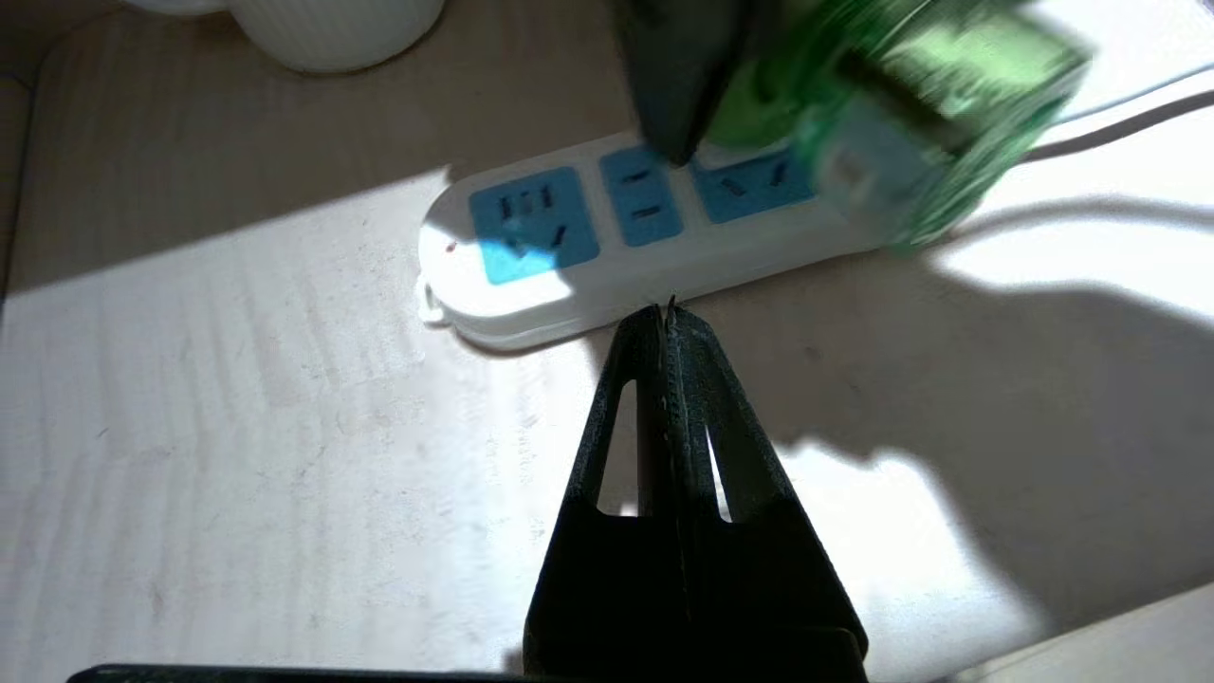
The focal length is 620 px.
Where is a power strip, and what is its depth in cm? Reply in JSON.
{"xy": [583, 233], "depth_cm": 18.3}
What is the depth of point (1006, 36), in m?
0.11
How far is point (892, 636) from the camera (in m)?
0.16
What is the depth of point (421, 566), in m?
0.18
